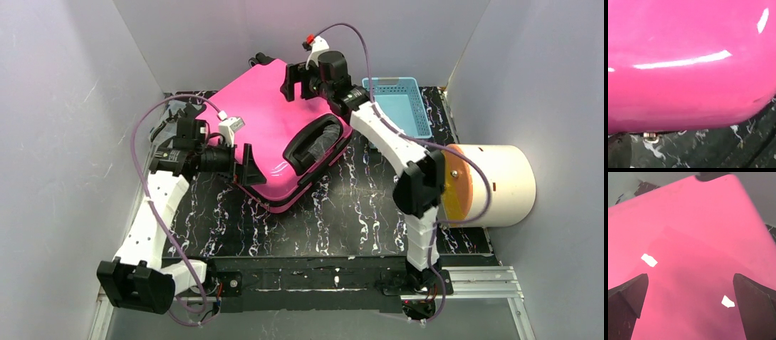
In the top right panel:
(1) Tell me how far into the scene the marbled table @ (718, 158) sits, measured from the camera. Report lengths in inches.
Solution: Approximately 16.2 inches
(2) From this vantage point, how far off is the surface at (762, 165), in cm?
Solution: Approximately 44.5 centimeters
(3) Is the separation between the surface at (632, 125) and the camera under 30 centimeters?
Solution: Yes
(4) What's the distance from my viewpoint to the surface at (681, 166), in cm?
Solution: Approximately 38.7 centimeters
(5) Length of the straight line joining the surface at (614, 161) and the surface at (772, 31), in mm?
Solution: Approximately 98 millimeters
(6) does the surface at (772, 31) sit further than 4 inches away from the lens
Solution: Yes
